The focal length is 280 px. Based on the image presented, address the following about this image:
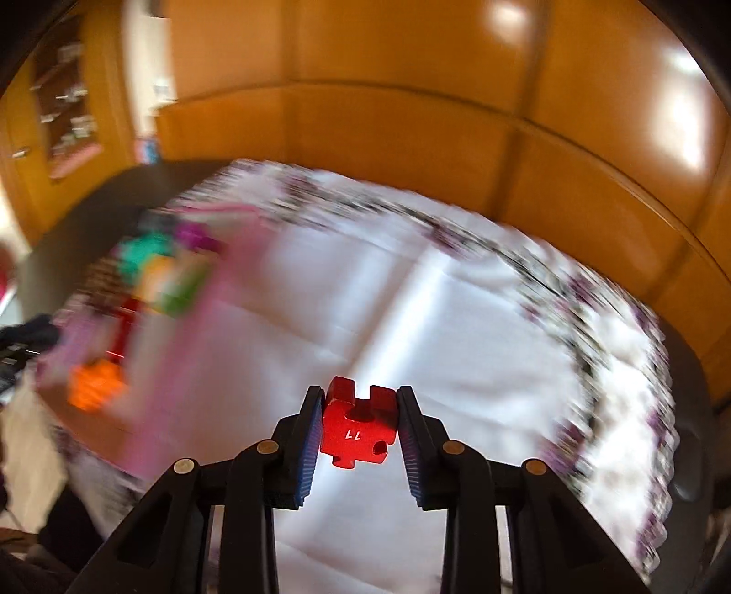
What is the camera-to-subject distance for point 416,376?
0.719 feet

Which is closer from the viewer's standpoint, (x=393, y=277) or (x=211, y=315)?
(x=211, y=315)

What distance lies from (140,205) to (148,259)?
297mm

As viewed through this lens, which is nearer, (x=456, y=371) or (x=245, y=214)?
(x=456, y=371)

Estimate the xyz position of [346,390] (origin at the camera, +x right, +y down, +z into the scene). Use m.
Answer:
(-0.006, 0.031, 0.118)

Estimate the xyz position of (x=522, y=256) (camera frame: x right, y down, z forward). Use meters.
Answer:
(0.214, -0.083, 0.319)

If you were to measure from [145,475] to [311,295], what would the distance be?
8.54 inches

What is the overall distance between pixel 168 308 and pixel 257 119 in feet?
1.464

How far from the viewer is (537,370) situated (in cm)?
22.7

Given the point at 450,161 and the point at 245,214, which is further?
the point at 450,161

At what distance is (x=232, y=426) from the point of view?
0.585 ft

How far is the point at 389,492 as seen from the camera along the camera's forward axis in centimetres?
16.4

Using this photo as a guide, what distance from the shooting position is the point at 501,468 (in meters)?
0.072

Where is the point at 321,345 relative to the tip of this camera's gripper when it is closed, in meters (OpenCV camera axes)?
(-0.032, -0.015, 0.098)

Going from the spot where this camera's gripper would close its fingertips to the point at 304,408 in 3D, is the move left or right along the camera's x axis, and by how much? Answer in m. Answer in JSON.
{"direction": "left", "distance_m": 0.022}

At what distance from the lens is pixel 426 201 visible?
0.381 metres

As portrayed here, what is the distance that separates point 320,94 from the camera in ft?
1.159

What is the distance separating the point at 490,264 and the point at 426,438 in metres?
0.277

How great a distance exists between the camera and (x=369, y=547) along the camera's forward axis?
0.139m

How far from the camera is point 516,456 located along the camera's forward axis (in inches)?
7.04

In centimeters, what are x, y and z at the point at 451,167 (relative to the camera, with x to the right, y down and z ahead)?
(14.4, -23.7, 37.8)

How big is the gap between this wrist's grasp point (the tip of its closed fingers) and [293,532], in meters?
0.112

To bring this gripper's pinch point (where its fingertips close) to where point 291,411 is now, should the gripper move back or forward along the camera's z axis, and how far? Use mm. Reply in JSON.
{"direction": "forward", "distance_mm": 63}

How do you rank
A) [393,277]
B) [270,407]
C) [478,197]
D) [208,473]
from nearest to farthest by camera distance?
[208,473], [270,407], [393,277], [478,197]

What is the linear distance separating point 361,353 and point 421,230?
0.621ft

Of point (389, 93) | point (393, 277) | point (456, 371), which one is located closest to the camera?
point (456, 371)

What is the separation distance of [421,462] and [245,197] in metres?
0.415
